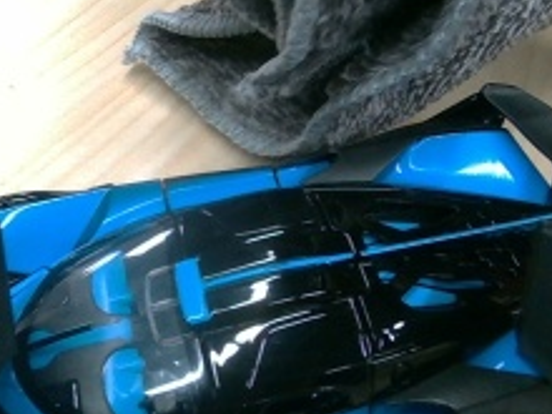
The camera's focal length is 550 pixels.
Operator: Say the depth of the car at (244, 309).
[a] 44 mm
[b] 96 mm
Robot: [b]
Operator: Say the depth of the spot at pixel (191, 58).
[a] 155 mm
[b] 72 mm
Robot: [a]
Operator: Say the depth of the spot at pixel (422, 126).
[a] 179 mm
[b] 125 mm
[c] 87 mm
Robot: [b]
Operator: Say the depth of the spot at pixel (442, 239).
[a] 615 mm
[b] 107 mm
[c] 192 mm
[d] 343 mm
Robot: [b]
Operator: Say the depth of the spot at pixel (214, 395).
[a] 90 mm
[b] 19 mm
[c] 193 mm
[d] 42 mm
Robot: [a]
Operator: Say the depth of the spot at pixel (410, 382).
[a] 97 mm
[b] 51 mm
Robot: [a]
